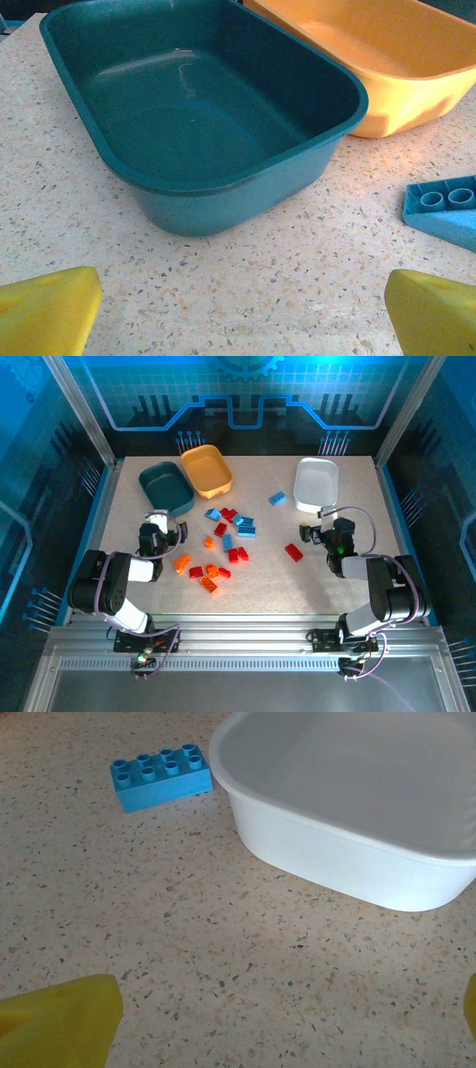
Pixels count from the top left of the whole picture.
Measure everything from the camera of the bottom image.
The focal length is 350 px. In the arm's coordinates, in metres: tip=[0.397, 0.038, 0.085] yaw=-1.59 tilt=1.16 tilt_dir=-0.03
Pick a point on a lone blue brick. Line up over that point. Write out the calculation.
Lone blue brick: pixel (162, 778)
Going straight down, the gripper lands at: (284, 1054)
Error right in the picture: about -0.083 m
Error up in the picture: about 0.160 m
Picture right, in the arm's axes = (cos(yaw), sin(yaw)) = (cos(-1.59), sin(-1.59)) = (-0.019, -1.000)
Picture up, in the arm's axes = (-sin(yaw), cos(yaw)) = (1.000, -0.019)
Move = error right * picture right + error up * picture up = -0.083 * (-0.019, -1.000) + 0.160 * (1.000, -0.019) = (0.162, 0.080) m
Goal = tip + move = (0.397, 0.038) + (0.162, 0.080) = (0.559, 0.118) m
Length of the move = sqrt(0.162^2 + 0.080^2) = 0.181 m
Lined up to begin with (within 0.02 m)? 0.181 >= 0.02, so no
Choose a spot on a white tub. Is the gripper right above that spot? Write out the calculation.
White tub: pixel (374, 868)
Going straight down, the gripper lands at: (284, 1054)
Error right in the picture: about 0.042 m
Error up in the picture: about 0.070 m
Picture right, in the arm's axes = (cos(yaw), sin(yaw)) = (cos(-1.59), sin(-1.59)) = (-0.019, -1.000)
Picture up, in the arm's axes = (-sin(yaw), cos(yaw)) = (1.000, -0.019)
Move = error right * picture right + error up * picture up = 0.042 * (-0.019, -1.000) + 0.070 * (1.000, -0.019) = (0.069, -0.043) m
Goal = tip + move = (0.397, 0.038) + (0.069, -0.043) = (0.466, -0.005) m
Length of the move = sqrt(0.069^2 + (-0.043)^2) = 0.081 m
Lined up (within 0.02 m)? 0.081 >= 0.02, so no
